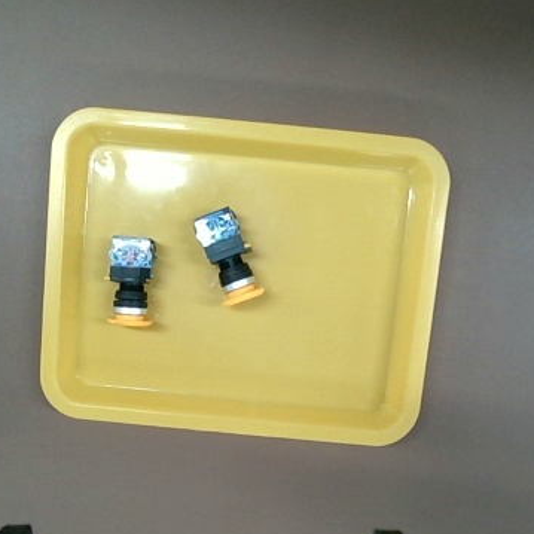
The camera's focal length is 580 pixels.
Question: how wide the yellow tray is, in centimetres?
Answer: Approx. 33.5 centimetres.

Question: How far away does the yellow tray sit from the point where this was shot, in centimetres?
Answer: Approx. 53.0 centimetres.

